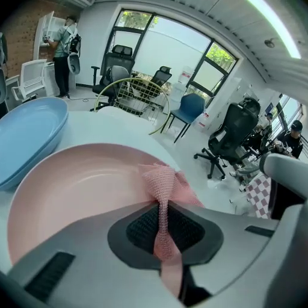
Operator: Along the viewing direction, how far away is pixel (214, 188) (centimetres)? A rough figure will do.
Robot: 110 centimetres
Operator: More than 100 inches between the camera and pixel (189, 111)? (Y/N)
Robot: N
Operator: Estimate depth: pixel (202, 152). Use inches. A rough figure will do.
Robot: 63 inches
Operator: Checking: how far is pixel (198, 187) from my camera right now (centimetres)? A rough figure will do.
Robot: 104 centimetres
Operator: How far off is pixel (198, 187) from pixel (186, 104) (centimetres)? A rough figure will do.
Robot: 133 centimetres
